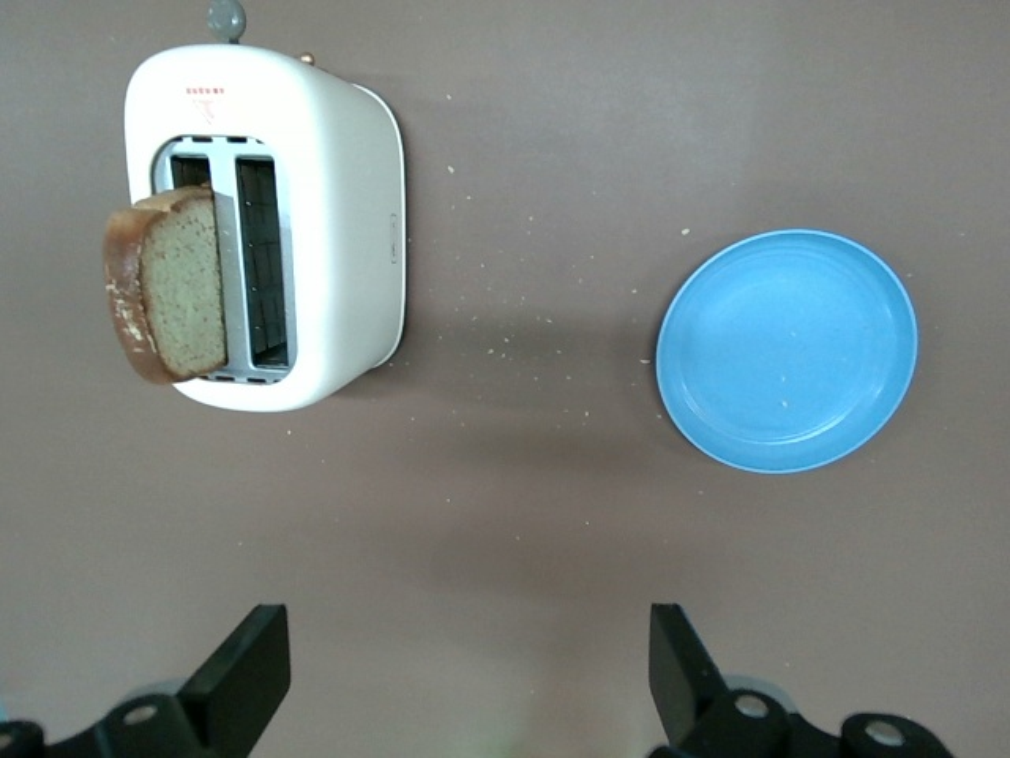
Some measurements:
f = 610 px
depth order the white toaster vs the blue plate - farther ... blue plate
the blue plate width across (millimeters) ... 198
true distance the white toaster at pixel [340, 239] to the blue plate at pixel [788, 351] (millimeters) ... 358
